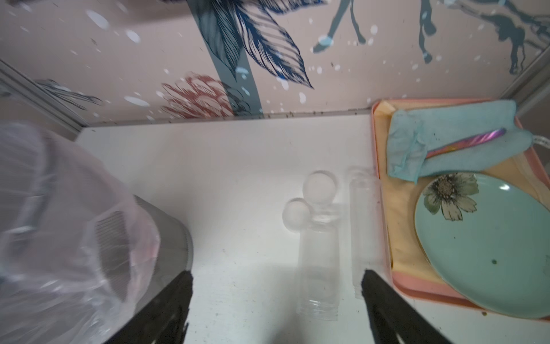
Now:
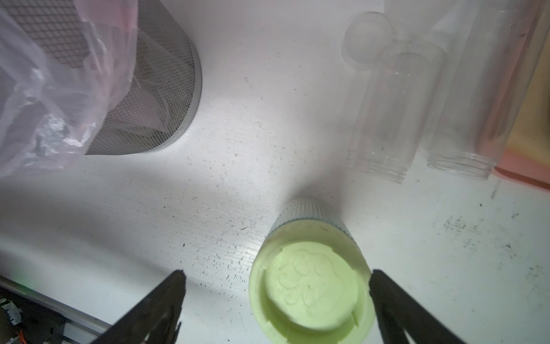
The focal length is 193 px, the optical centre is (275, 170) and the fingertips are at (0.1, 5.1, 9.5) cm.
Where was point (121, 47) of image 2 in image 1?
[146, 269]
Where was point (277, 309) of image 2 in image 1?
out of view
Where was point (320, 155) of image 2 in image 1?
[282, 302]
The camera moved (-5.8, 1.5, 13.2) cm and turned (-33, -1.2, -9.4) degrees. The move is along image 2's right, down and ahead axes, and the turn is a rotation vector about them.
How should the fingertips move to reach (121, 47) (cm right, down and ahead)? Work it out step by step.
Same point in image 1: (146, 269)
Lens distortion: small, but non-square pixels can throw off triangulation
Estimated depth ≈ 12.8 cm
Right of the camera ≈ -10.3 cm
Down from the camera ≈ -7.6 cm
From the fingertips = (right, down, depth) − fingertips = (-10.3, -7.6, 12.8) − (0.1, 5.1, 9.5) = (-10.4, -12.7, 3.3) cm
Is that point where the fingertips would close? no
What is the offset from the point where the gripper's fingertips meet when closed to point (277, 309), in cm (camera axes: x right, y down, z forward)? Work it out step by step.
Same point in image 1: out of view, so can't triangulate
Estimated depth ≈ 12.9 cm
Right of the camera ≈ 0.1 cm
Down from the camera ≈ 8.7 cm
From the fingertips = (right, down, depth) − fingertips = (0.1, 8.7, 12.9) − (0.1, 5.1, 9.5) = (0.0, 3.6, 3.4) cm
Is that point where the fingertips would close? no
